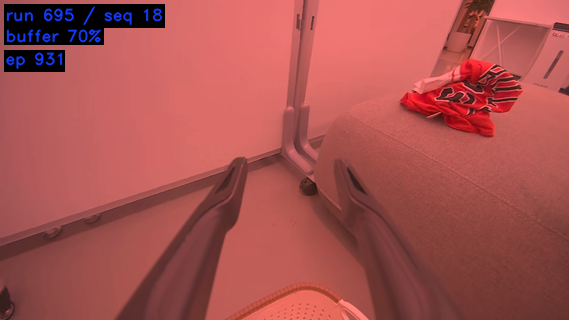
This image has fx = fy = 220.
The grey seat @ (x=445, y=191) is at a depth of 33.6cm.
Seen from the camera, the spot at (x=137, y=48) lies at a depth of 41.4cm.
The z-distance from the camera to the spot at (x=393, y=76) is 100.0cm.
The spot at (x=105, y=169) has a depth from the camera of 48.9cm.
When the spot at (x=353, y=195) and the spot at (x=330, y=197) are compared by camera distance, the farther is the spot at (x=330, y=197).
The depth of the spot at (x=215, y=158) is 65.6cm.
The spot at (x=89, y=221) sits 56.3cm from the camera.
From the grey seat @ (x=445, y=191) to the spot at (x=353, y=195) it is 34.3cm.
